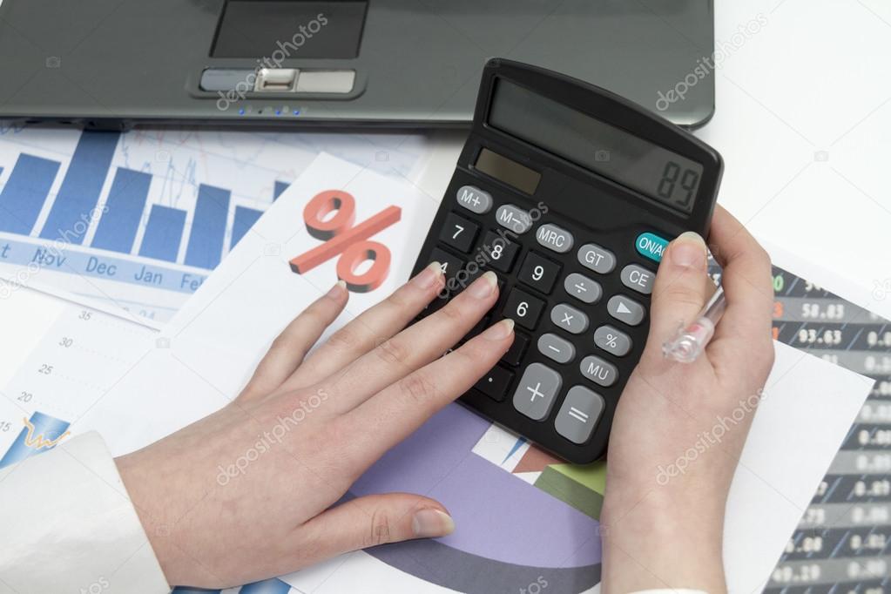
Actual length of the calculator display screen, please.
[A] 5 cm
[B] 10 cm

[B] 10 cm

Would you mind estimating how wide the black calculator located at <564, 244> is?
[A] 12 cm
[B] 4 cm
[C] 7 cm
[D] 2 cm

[A] 12 cm

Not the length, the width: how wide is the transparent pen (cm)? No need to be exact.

1 cm

